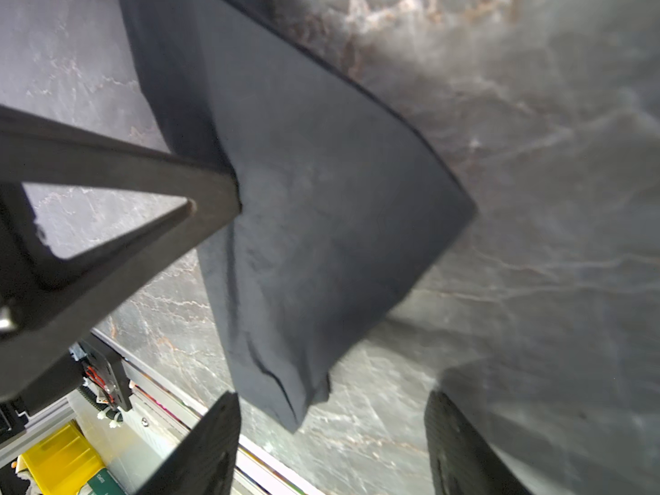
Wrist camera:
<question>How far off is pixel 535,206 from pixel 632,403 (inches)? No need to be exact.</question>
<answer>About 2 inches.</answer>
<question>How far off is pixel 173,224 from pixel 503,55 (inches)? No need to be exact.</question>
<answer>About 4 inches.</answer>
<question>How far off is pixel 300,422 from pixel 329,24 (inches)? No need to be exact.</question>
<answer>About 6 inches.</answer>
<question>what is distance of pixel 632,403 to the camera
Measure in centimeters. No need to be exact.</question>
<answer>Estimated at 7 centimeters.</answer>
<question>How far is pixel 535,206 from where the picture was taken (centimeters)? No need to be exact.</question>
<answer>Approximately 7 centimeters.</answer>
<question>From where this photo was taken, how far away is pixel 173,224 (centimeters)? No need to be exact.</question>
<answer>Estimated at 10 centimeters.</answer>
